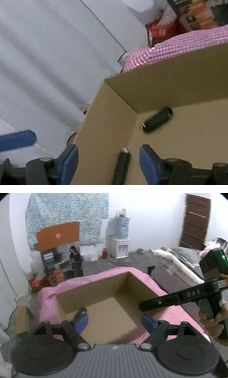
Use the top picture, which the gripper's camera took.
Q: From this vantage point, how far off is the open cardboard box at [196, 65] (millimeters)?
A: Maybe 306 millimeters.
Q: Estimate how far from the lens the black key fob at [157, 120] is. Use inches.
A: Looks like 15.7 inches.
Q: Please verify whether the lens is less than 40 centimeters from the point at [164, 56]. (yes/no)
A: No.
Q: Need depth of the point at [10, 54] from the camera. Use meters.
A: The depth is 1.153 meters.
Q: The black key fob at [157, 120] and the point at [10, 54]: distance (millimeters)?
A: That's roughly 1044 millimeters.
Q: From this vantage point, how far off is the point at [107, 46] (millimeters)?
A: About 1614 millimeters from the camera.
